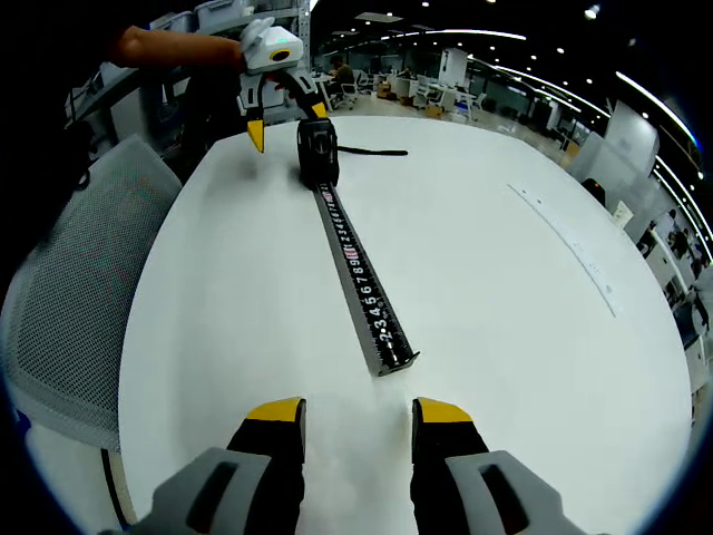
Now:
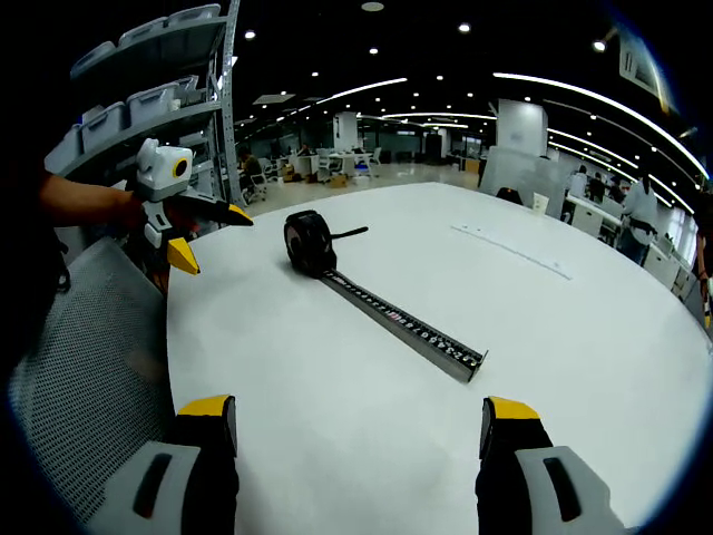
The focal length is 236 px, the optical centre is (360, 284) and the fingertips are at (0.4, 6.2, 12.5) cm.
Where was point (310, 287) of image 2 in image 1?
[299, 196]
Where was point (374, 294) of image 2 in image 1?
[350, 222]
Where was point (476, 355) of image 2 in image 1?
[407, 350]
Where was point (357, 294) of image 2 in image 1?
[332, 216]
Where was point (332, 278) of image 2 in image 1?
[323, 192]
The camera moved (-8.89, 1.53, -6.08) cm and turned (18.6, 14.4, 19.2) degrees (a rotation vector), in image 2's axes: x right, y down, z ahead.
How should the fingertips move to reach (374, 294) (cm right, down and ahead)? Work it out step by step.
Match in image 1: (350, 222)
Lens distortion: small
Corrected for the turn = (350, 222) rotated by (-18.6, -14.4, -19.2) degrees = (283, 315)
Shift in x = 283 − 374 = -91 px
Pixels from centre = 283 − 360 = -77 px
Depth = (focal length × move right − pixels from centre × move ahead) / shift = (236 × (-8.89) − (-77) × (-6.08)) / (-91) = (-2098.04 − 468.16) / (-91) = -2566.2 / (-91) = 28.2 cm
Right of the camera = (x − centre x) × depth / focal length = (374 − 360) × 28.2 / 236 = 1.7 cm
Down from the camera = (y − centre y) × depth / focal length = (294 − 284) × 28.2 / 236 = 1.2 cm
Offset = (right, down, depth) − fingertips = (1.7, 1.2, 28.2) − (0.4, 6.2, 12.5) = (1.3, -5.0, 15.7) cm
Between the fingers? no
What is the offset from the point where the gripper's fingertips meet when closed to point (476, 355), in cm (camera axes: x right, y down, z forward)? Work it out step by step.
Match in image 1: (407, 350)
Lens distortion: too large to triangulate
Estimated depth ≈ 18.8 cm
Right of the camera ≈ 10.5 cm
Down from the camera ≈ 6.4 cm
Offset = (right, down, depth) − fingertips = (10.5, 6.4, 18.8) − (0.4, 6.2, 12.5) = (10.1, 0.2, 6.3) cm
Between the fingers? no
